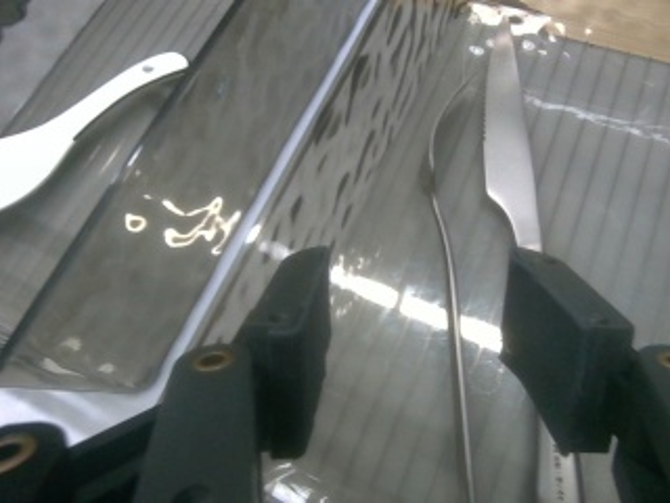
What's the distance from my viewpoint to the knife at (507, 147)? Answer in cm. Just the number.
20.1

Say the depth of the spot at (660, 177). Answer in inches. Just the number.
7.4

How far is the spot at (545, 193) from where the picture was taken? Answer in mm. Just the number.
194

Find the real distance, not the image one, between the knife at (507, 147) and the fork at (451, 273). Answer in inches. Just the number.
2.6

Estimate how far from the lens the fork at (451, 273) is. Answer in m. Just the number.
0.188

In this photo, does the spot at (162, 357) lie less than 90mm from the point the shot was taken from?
No.

